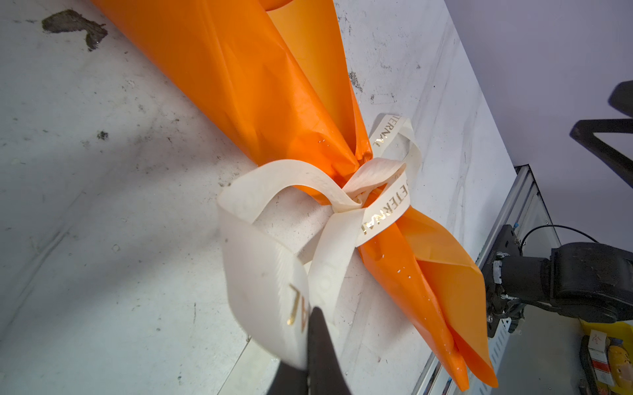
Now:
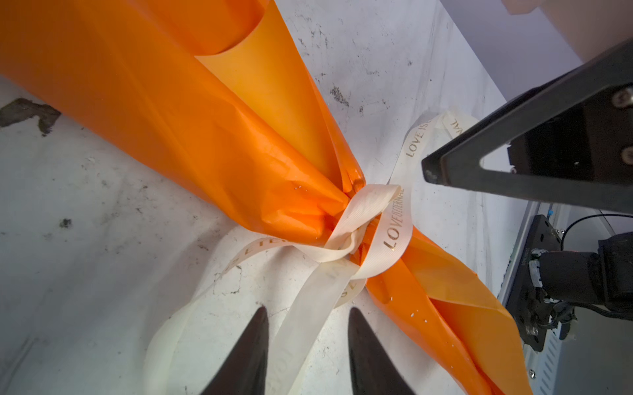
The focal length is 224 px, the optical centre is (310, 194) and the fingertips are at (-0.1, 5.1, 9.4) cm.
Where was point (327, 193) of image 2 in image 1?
[344, 153]
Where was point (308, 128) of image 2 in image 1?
[332, 96]
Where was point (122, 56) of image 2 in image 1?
out of view
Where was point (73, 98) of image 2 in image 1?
[139, 14]
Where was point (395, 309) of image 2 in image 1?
[384, 266]
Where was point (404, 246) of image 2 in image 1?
[401, 212]
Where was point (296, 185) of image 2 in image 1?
[321, 138]
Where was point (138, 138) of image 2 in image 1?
[191, 67]
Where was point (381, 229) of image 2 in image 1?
[385, 195]
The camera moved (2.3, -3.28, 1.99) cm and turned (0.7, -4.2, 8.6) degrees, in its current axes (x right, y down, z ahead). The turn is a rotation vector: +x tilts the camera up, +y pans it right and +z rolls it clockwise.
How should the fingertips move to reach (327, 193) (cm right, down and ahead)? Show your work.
Match in image 1: (344, 153)
Lens distortion: small
With the camera's turn undone = (344, 153) rotated by (-0.7, 4.2, -8.6) degrees = (354, 149)
Shift in y = 149 - 193 = -44 px
Pixels from centre = 149 - 194 = -45 px
Depth = (focal length * move down - pixels from centre * move ahead) / shift = (224 * (-3.28) - (-45) * 1.99) / (-44) = (-734.72 - (-89.55)) / (-44) = -645.17 / (-44) = 14.7 cm
Right of the camera = (x - centre x) * depth / focal length = (327 - 310) * 14.7 / 224 = 1.1 cm
Down from the camera = (y - centre y) * depth / focal length = (193 - 194) * 14.7 / 224 = -0.1 cm
From the fingertips = (right, down, depth) - fingertips = (1.1, -0.1, 14.7) - (-0.1, 5.1, 9.4) = (1.2, -5.2, 5.3) cm
Between the fingers? no
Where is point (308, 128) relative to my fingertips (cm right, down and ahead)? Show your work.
Match in image 1: (332, 96)
Lens distortion: small
With the camera's turn undone = (332, 96) rotated by (-0.7, 4.2, -8.6) degrees = (334, 95)
Shift in y = 95 - 128 = -33 px
Pixels from centre = 95 - 194 = -99 px
Depth = (focal length * move down - pixels from centre * move ahead) / shift = (224 * (-3.28) - (-99) * 1.99) / (-33) = (-734.72 - (-197.01)) / (-33) = -537.71 / (-33) = 16.3 cm
Right of the camera: about -0.2 cm
Down from the camera: about -4.5 cm
From the fingertips = (right, down, depth) - fingertips = (-0.2, -4.5, 16.3) - (-0.1, 5.1, 9.4) = (-0.1, -9.6, 6.9) cm
Between the fingers? no
